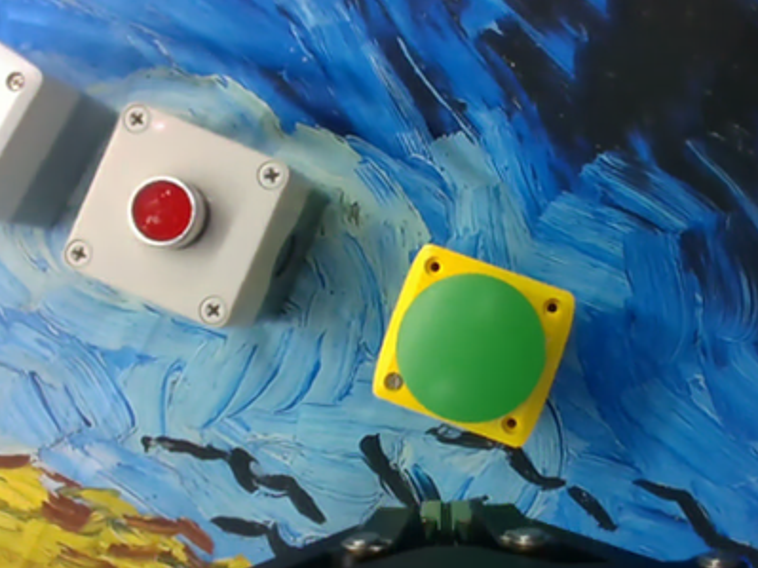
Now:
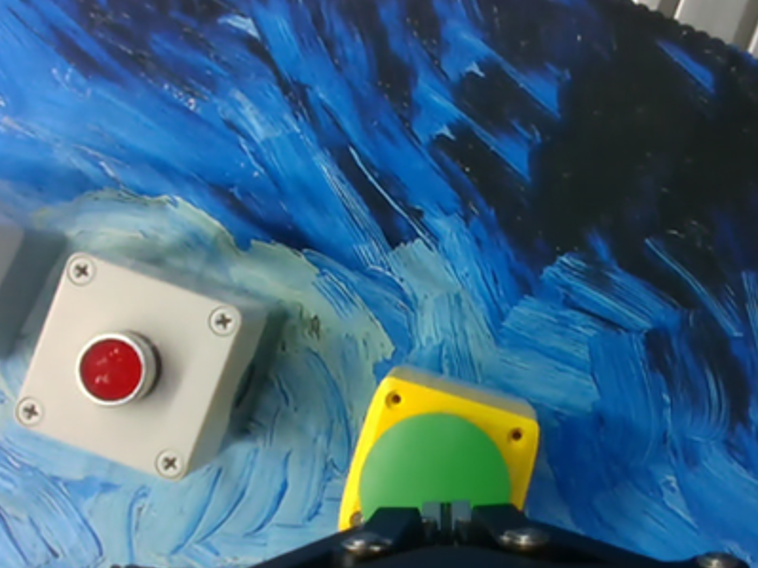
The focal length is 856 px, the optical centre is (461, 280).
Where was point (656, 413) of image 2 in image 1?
[688, 312]
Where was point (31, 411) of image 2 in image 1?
[79, 253]
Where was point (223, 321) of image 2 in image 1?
[271, 176]
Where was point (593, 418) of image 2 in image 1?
[625, 315]
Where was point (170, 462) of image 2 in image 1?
[213, 309]
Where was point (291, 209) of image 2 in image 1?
[338, 95]
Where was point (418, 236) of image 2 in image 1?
[461, 129]
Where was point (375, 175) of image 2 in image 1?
[421, 67]
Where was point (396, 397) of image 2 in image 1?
[434, 265]
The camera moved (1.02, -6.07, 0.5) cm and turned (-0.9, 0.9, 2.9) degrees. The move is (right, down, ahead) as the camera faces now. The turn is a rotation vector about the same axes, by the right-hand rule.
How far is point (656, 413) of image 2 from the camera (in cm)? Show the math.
In image 1: (688, 312)
Lens distortion: small
Without the rotation = (688, 312) rotated by (0.9, -0.9, -2.9) degrees = (675, 287)
Parallax in y = 287 - 413 = -126 px
Pixels from centre = 287 - 280 = 7 px
Depth = (focal length * move down - pixels from centre * move ahead) / parallax = (856 * (-6.07) - 7 * 0.5) / (-126) = (-5195.92 - 3.5) / (-126) = -5199.42 / (-126) = 41.3 cm
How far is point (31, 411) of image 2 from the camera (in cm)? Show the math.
In image 1: (79, 253)
Lens distortion: small
Without the rotation = (79, 253) rotated by (0.9, -0.9, -2.9) degrees = (61, 259)
Parallax in y = 259 - 411 = -152 px
Pixels from centre = 259 - 280 = -21 px
Depth = (focal length * move down - pixels from centre * move ahead) / parallax = (856 * (-6.07) - (-21) * 0.5) / (-152) = (-5195.92 - (-10.5)) / (-152) = -5185.42 / (-152) = 34.1 cm
